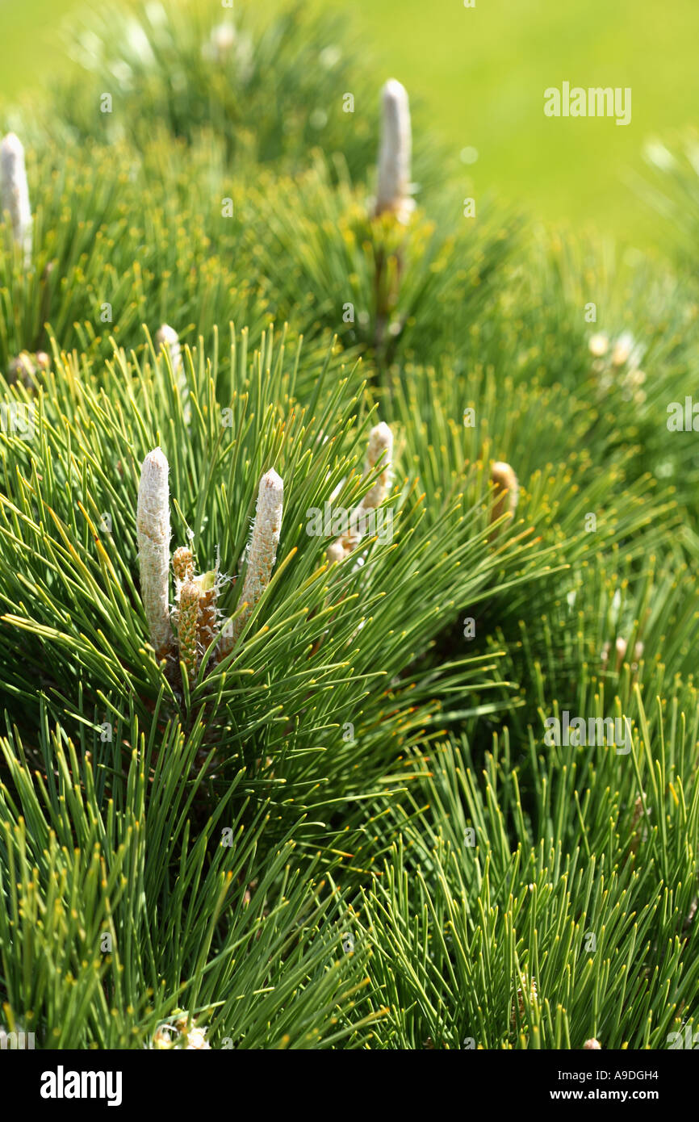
[request] From the camera, how far is the white pine candle at (154, 546) (meters)?
[reply] 0.476 m
[request] How far off is the spot at pixel (106, 256) from whoever took this picture (meters)?
[reply] 0.685 m
[request] How far away does the spot at pixel (287, 755) sit from the point where this was shot (meters)?
[reply] 0.520 m
[request] What distance separates the spot at pixel (537, 898) from the camera (meters)?
[reply] 0.506 m
[request] What distance is the spot at pixel (14, 516) from the camera at (meters)?
[reply] 0.518 m
[request] Report the point-to-point distance between the spot at pixel (287, 755) and the white pine candle at (154, 546). In meters, please.
[reply] 0.090 m
